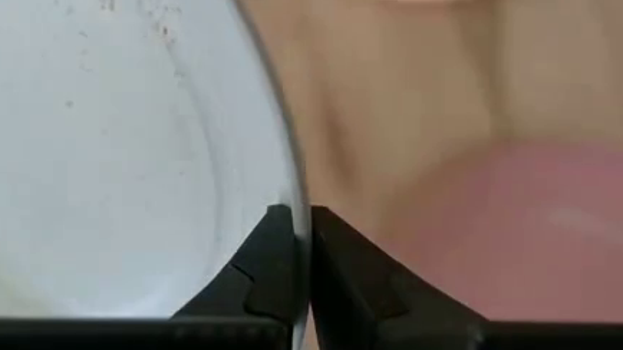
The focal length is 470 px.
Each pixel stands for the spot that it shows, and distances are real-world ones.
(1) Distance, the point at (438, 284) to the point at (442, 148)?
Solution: About 86 mm apart.
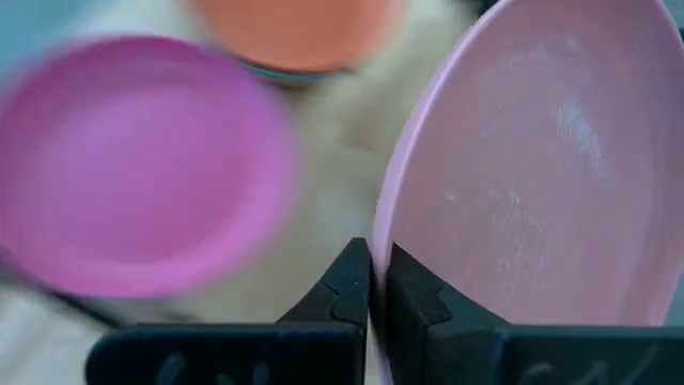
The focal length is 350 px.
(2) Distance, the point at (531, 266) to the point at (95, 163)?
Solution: About 294 mm apart.
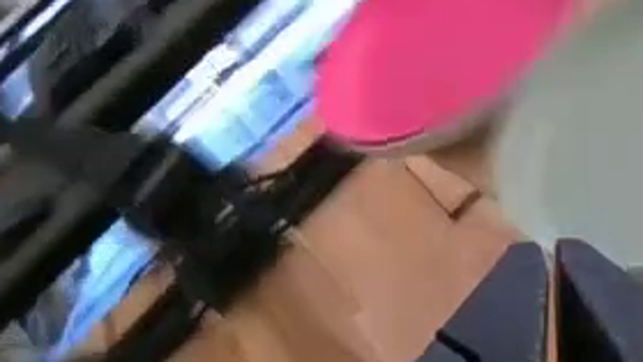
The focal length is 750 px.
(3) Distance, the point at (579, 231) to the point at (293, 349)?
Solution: About 399 mm apart.
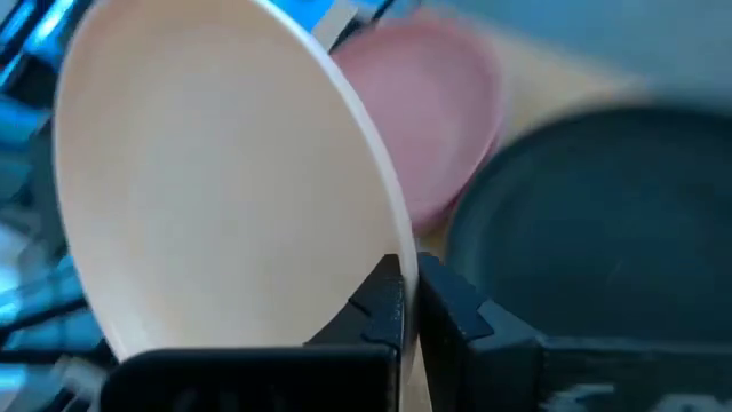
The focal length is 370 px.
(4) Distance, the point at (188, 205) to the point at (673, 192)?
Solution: About 269 mm apart.
